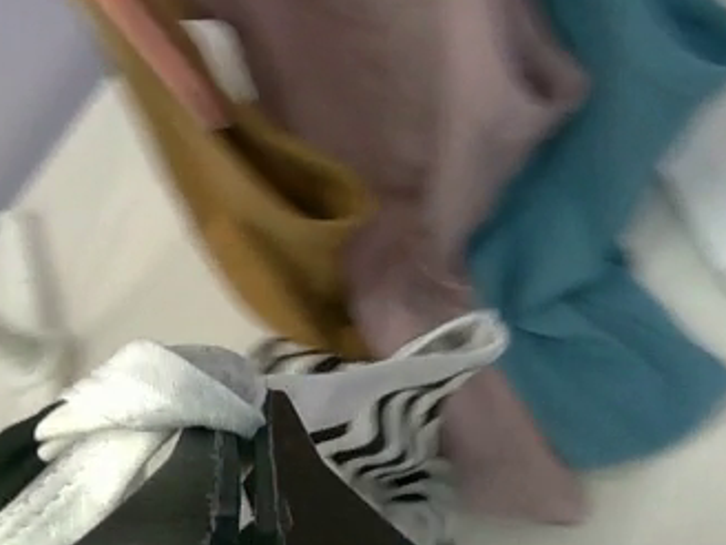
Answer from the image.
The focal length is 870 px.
How far from the camera would you say the point at (700, 388) is, in inches? Just the number. 19.4
For this image, determine the depth of the point at (169, 235). [inches] Just the number. 28.7
What's the z-distance of the point at (368, 80) from the camera, in inches? Just the number. 20.4
Farther one, the point at (310, 127) or the point at (485, 14)? point at (310, 127)
Does the gap between the lens and the point at (532, 333) exceed 10 inches? yes
How far back from the lens is the point at (368, 278), in inches? Just the number. 22.0
Find the distance between the point at (485, 14) and the point at (169, 235). [inches] Just the number. 16.4
